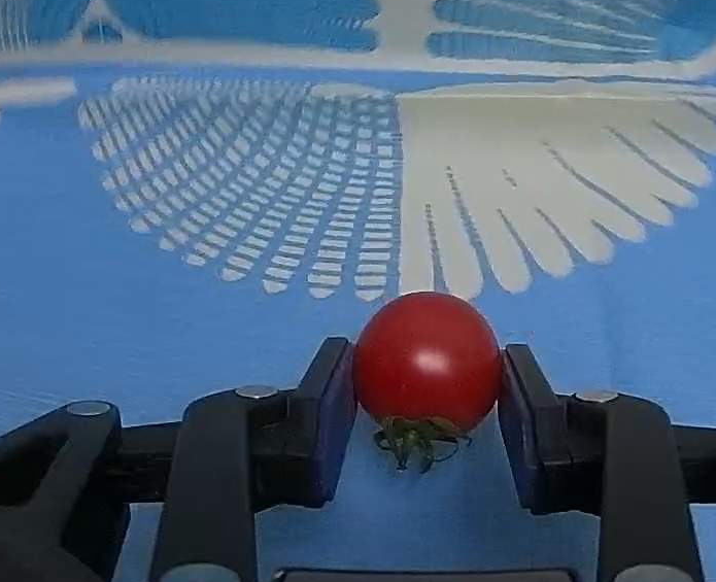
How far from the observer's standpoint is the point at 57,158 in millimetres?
295

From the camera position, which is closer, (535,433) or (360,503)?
(535,433)

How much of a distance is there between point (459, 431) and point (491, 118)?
17.8 cm

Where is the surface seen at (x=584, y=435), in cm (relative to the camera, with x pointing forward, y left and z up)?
(10.0, -3.0, -2.0)

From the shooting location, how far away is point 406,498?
17.2 cm

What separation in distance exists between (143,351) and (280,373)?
0.042m

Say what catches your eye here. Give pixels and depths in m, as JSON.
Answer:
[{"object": "red cherry tomato", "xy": [429, 358], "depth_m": 0.134}]

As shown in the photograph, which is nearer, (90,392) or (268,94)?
(90,392)

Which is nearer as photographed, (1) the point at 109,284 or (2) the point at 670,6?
(1) the point at 109,284

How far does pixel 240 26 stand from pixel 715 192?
8.47 inches

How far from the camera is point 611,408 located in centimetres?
9.6

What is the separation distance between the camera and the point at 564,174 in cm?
25.6

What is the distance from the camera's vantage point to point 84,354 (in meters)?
0.217

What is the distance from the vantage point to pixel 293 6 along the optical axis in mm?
322

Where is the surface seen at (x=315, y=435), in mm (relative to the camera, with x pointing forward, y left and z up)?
(105, 6, -20)

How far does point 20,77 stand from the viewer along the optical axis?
342 mm

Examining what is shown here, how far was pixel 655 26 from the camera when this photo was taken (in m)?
0.299

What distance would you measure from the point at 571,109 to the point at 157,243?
0.163 m
